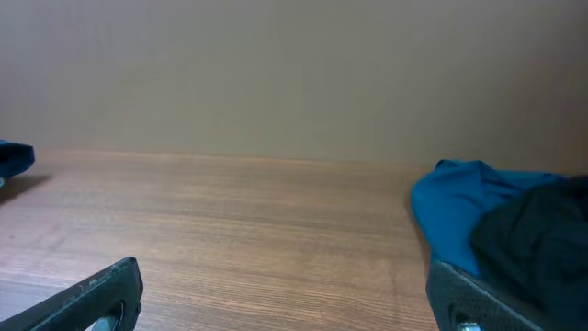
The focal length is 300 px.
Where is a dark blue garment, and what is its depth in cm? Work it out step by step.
Position in the image: (16, 155)
Edges: (17, 143), (17, 174)
Size in the image = 174 − 143 = 31 px
Real size ≈ 5.7 cm
Distance from the camera = focal length × real size / size in the image = 300 × 5.7 / 31 = 55.2 cm
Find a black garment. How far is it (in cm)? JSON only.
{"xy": [529, 235], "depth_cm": 30.2}
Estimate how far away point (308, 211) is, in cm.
46.3
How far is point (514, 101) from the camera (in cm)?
52.8
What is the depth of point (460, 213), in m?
0.41
